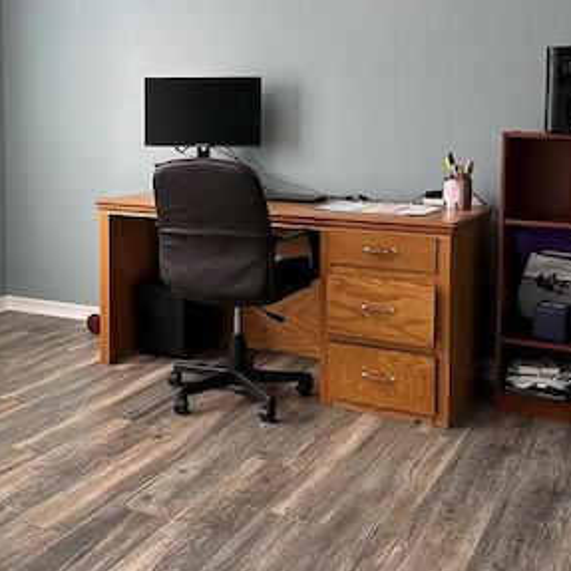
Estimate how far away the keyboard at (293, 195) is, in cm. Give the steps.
Edges: (266, 193), (328, 199)
True span ≈ 28.4 cm
Span in pixels = √((328 − 266)² + (199 − 193)²) = 62 px
Focal length ≈ 890 px
Depth = focal length × true span ÷ span in pixels = 890 × 28.4 ÷ 62 = 407.7 cm
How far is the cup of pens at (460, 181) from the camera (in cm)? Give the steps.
Edges: (452, 152), (450, 211)
True span ≈ 23.6 cm
Span in pixels = √((452 − 450)² + (211 − 152)²) = 59 px
Depth = focal length × true span ÷ span in pixels = 890 × 23.6 ÷ 59 = 356.0 cm
